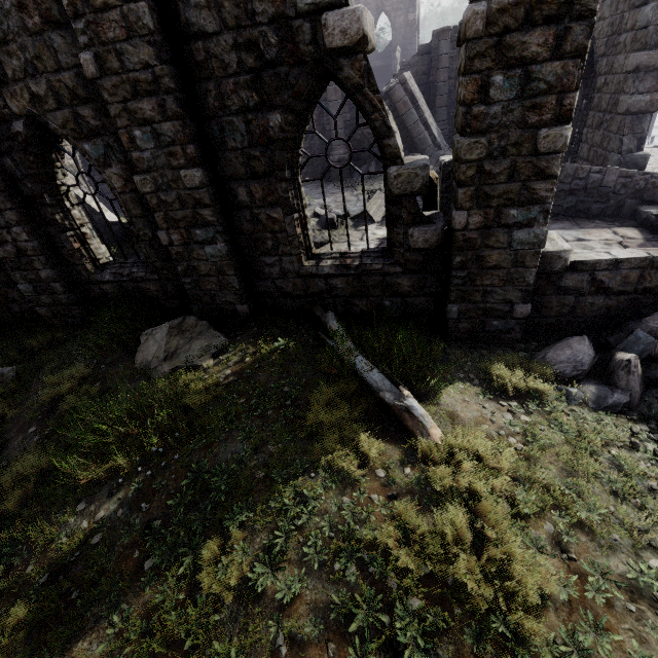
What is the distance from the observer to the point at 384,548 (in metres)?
3.26

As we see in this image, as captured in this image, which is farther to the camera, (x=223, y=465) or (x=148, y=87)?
(x=148, y=87)

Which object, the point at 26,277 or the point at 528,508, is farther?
the point at 26,277

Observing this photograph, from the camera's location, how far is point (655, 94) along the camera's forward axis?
884 centimetres

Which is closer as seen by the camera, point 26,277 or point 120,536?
point 120,536

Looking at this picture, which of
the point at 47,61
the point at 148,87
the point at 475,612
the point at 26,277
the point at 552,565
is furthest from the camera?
the point at 26,277

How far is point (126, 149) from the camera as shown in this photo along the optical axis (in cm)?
552

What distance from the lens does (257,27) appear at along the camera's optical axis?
14.8ft

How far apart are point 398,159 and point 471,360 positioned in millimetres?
3553

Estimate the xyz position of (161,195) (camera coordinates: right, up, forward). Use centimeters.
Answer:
(-298, 238, 588)

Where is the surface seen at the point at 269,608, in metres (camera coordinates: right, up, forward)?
(-0.55, -2.60, 3.06)

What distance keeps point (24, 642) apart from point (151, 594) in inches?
51.7

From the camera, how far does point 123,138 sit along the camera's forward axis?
213 inches

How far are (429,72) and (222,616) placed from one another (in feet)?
81.5

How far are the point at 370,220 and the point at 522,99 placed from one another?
25.2ft

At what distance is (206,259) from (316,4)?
4234mm

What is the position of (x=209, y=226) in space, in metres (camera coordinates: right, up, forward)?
(-2.20, 1.88, 6.04)

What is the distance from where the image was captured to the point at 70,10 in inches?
179

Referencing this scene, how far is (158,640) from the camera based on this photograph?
2.98 m

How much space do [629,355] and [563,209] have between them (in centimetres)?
643

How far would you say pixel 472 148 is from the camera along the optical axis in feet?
14.8

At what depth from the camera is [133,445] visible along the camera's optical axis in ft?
15.9

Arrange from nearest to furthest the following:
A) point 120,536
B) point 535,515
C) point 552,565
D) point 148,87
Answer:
point 552,565 → point 535,515 → point 120,536 → point 148,87
